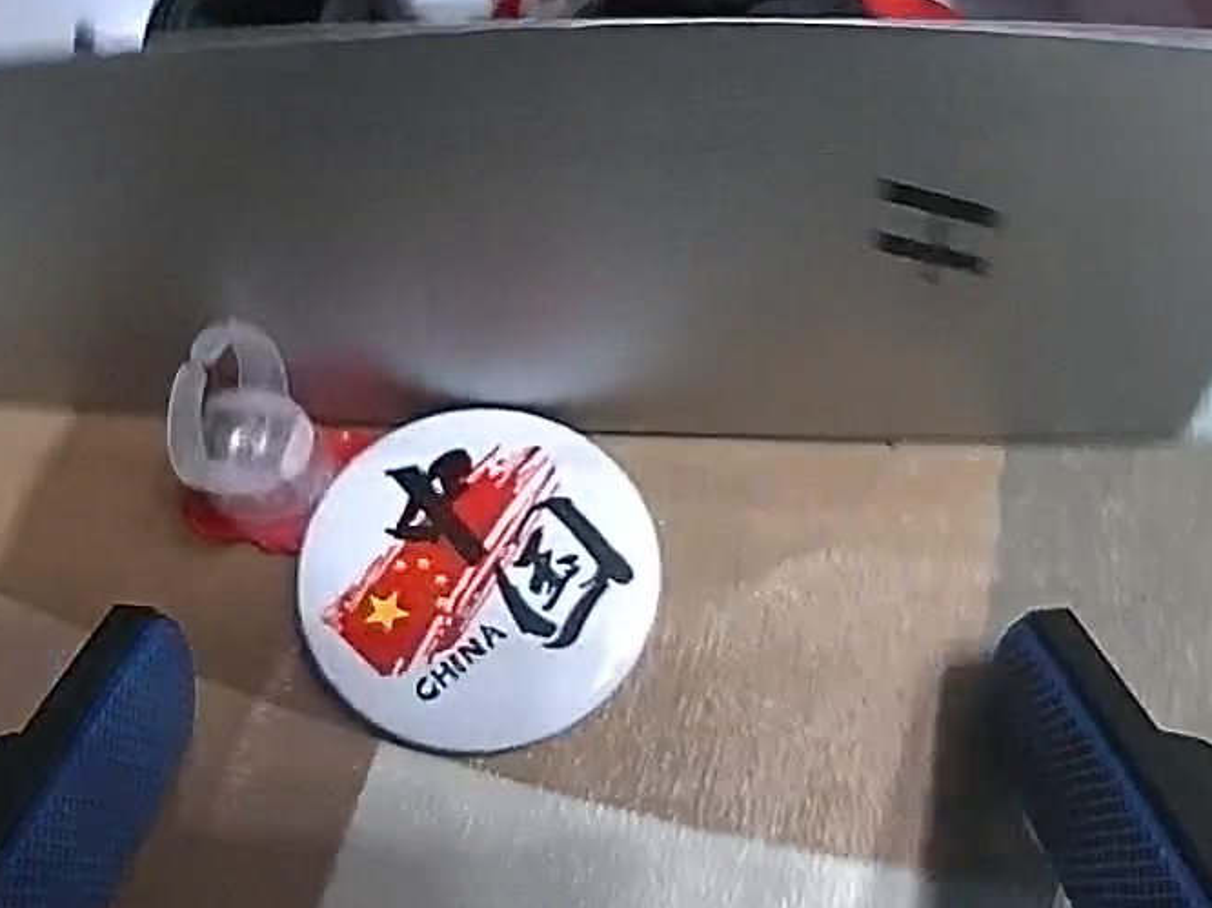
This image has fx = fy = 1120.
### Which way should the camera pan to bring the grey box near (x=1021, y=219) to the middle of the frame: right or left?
right

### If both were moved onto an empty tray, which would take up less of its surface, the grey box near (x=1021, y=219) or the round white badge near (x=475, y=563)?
the round white badge

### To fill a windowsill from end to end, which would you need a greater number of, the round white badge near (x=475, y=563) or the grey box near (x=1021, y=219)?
the round white badge

